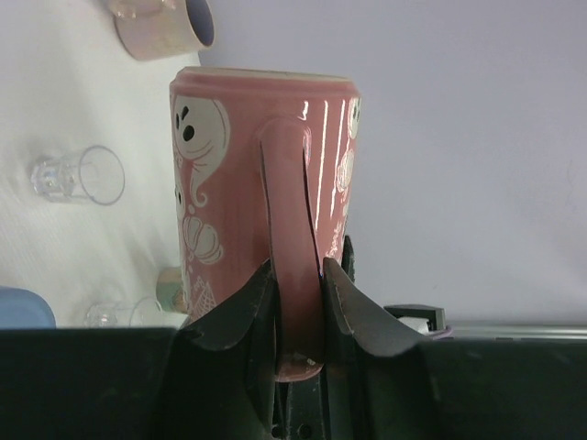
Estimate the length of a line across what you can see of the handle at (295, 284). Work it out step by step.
Actual size ~ 9.1 cm
Edges: (283, 118), (302, 378)
Size in pixels = sqrt((302 - 283)**2 + (378 - 118)**2) = 261 px
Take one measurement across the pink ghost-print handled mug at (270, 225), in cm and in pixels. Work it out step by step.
Actual size ~ 7.5 cm
Edges: (178, 219), (343, 230)
Size in pixels = sqrt((343 - 178)**2 + (230 - 219)**2) = 165 px
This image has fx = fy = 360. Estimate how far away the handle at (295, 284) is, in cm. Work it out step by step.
Depth = focal length * actual size / size in pixels = 360 * 9.1 / 261 = 12.6 cm
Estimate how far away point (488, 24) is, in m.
0.656
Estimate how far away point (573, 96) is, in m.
0.675
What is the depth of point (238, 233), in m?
0.146
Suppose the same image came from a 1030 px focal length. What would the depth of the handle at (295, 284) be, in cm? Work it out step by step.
Depth = focal length * actual size / size in pixels = 1030 * 9.1 / 261 = 35.9 cm
